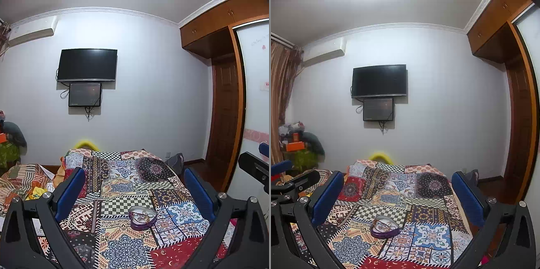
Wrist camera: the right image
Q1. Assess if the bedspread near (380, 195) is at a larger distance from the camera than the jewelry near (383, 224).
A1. yes

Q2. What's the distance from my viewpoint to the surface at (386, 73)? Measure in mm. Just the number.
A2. 1511

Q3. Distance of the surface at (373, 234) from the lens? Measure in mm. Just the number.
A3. 316

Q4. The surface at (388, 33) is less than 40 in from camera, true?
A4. no

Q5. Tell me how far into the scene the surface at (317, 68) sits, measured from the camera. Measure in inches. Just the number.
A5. 61.0

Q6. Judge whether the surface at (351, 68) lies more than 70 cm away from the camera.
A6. yes

